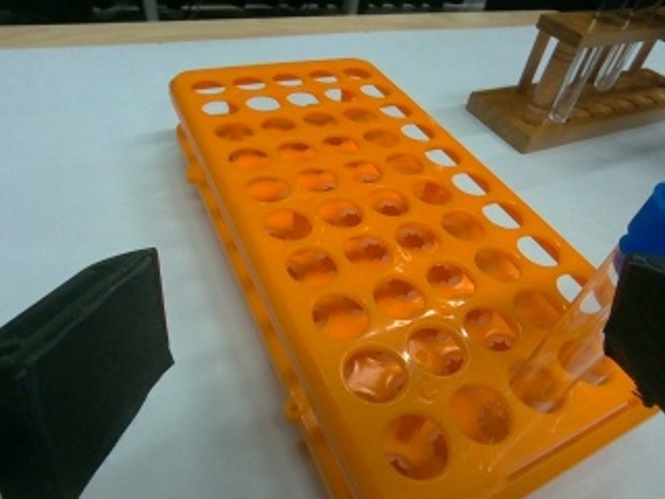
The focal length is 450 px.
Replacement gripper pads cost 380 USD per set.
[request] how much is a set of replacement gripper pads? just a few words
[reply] 380 USD per set
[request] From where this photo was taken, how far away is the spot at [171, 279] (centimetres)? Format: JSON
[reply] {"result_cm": 20.9}
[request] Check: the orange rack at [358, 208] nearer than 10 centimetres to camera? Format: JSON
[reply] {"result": false}
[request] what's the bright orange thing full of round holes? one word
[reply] Rack
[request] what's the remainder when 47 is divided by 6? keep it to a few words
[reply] The remainder is 5
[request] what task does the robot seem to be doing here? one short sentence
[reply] It seems to be placing a capped clear tube into a rack or taking it out.
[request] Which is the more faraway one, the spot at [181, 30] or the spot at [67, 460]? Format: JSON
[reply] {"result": "spot at [181, 30]"}
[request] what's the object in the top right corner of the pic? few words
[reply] A wooden test tube rack
